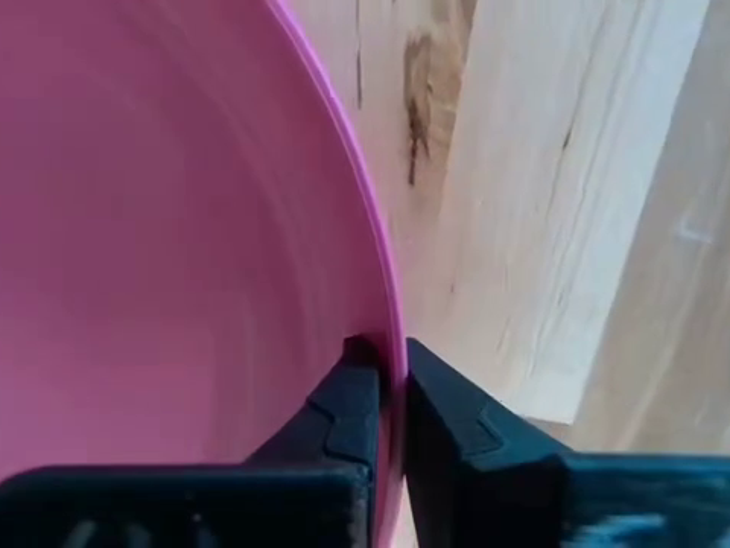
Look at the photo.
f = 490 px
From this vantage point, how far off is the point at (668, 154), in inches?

About 4.4 in.

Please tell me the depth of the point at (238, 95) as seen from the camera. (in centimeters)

10.9 cm from the camera.

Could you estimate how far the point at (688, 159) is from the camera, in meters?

It's 0.112 m away.

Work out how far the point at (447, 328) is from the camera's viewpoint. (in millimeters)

The camera is 129 mm from the point at (447, 328).

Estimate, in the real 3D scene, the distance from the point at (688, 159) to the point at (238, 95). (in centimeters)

It comes to 10.0 cm.

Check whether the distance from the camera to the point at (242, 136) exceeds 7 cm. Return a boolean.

True

